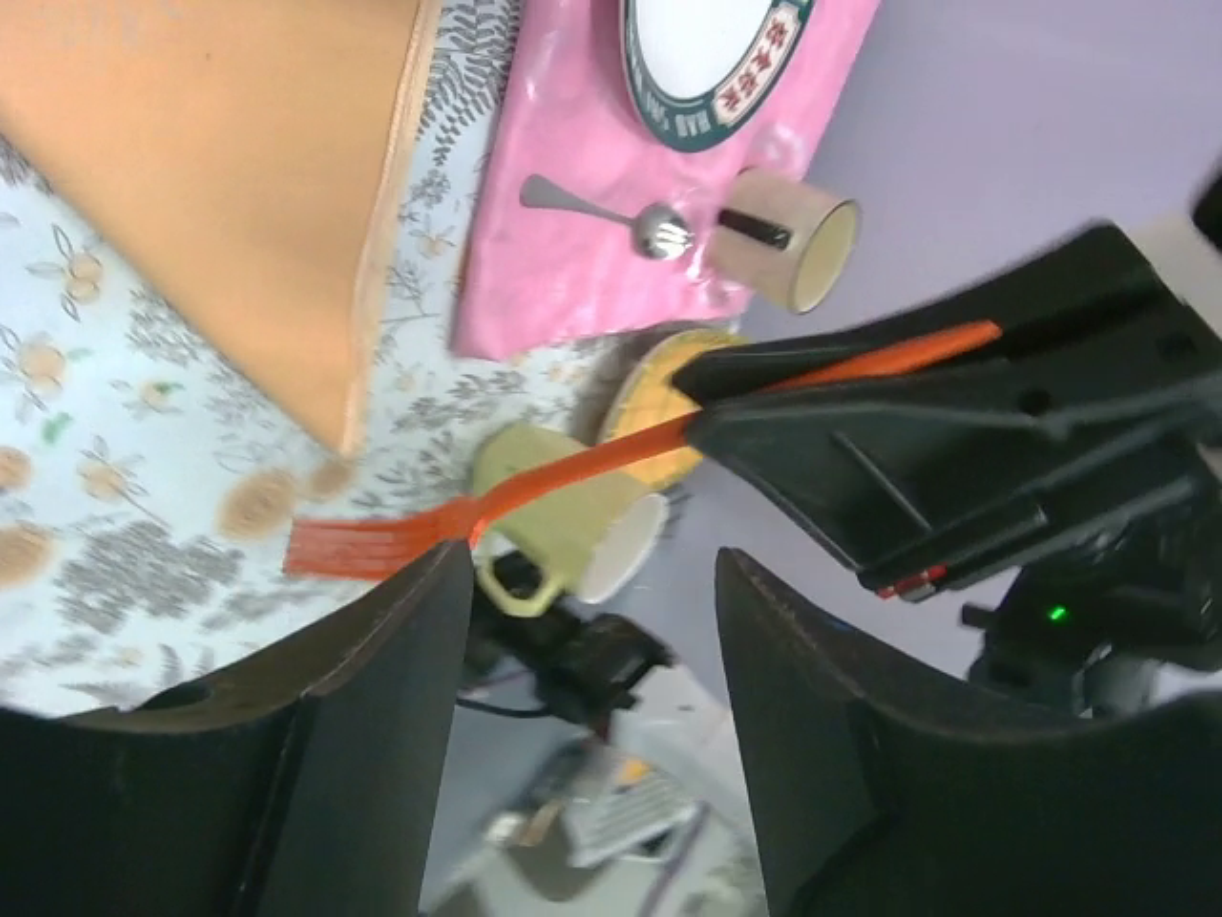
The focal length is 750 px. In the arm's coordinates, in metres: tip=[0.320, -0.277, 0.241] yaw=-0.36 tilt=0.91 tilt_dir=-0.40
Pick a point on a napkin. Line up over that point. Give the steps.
Napkin: at (231, 138)
Going straight down, the gripper lands at: (52, 190)
Offset right in the image: about 0.063 m
Offset up in the image: about -0.011 m (as if seen from straight overhead; perspective puts the point's pixel above the landing spot)
Image right, in the arm's axes = (cos(yaw), sin(yaw)) = (cos(-0.36), sin(-0.36)) = (0.936, -0.352)
Image up, in the arm's axes = (-sin(yaw), cos(yaw)) = (0.352, 0.936)
Move = offset right * image right + offset up * image up = 0.063 * (0.936, -0.352) + (-0.011) * (0.352, 0.936) = (0.055, -0.032) m
Goal = tip + move = (0.320, -0.277) + (0.055, -0.032) = (0.375, -0.309) m
Length of the move = sqrt(0.055^2 + (-0.032)^2) = 0.064 m
Lined up before moving (within 0.02 m)? 0.064 >= 0.02, so no
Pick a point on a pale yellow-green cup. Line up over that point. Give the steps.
Pale yellow-green cup: at (587, 533)
Going straight down, the gripper lands at: (52, 190)
Offset right in the image: about 0.124 m
Offset up in the image: about -0.243 m
Image right, in the arm's axes = (cos(yaw), sin(yaw)) = (cos(-0.36), sin(-0.36)) = (0.936, -0.352)
Image up, in the arm's axes = (-sin(yaw), cos(yaw)) = (0.352, 0.936)
Move = offset right * image right + offset up * image up = 0.124 * (0.936, -0.352) + (-0.243) * (0.352, 0.936) = (0.031, -0.271) m
Goal = tip + move = (0.320, -0.277) + (0.031, -0.271) = (0.351, -0.548) m
Length of the move = sqrt(0.031^2 + (-0.271)^2) = 0.273 m
Lined up before moving (within 0.02 m)? 0.273 >= 0.02, so no
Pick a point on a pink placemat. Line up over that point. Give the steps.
Pink placemat: at (554, 277)
Going straight down, the gripper lands at: (52, 190)
Offset right in the image: about 0.212 m
Offset up in the image: about -0.157 m
Image right, in the arm's axes = (cos(yaw), sin(yaw)) = (cos(-0.36), sin(-0.36)) = (0.936, -0.352)
Image up, in the arm's axes = (-sin(yaw), cos(yaw)) = (0.352, 0.936)
Move = offset right * image right + offset up * image up = 0.212 * (0.936, -0.352) + (-0.157) * (0.352, 0.936) = (0.143, -0.222) m
Goal = tip + move = (0.320, -0.277) + (0.143, -0.222) = (0.463, -0.499) m
Length of the move = sqrt(0.143^2 + (-0.222)^2) = 0.264 m
Lined up before moving (within 0.02 m)? 0.264 >= 0.02, so no
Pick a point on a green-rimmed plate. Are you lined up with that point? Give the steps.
Green-rimmed plate: at (701, 58)
Going straight down, the gripper lands at: (52, 190)
Offset right in the image: about 0.346 m
Offset up in the image: about -0.074 m (as if seen from straight overhead; perspective puts the point's pixel above the landing spot)
Image right, in the arm's axes = (cos(yaw), sin(yaw)) = (cos(-0.36), sin(-0.36)) = (0.936, -0.352)
Image up, in the arm's axes = (-sin(yaw), cos(yaw)) = (0.352, 0.936)
Move = offset right * image right + offset up * image up = 0.346 * (0.936, -0.352) + (-0.074) * (0.352, 0.936) = (0.298, -0.191) m
Goal = tip + move = (0.320, -0.277) + (0.298, -0.191) = (0.618, -0.468) m
Length of the move = sqrt(0.298^2 + (-0.191)^2) = 0.354 m
Lined up (within 0.02 m)? 0.354 >= 0.02, so no
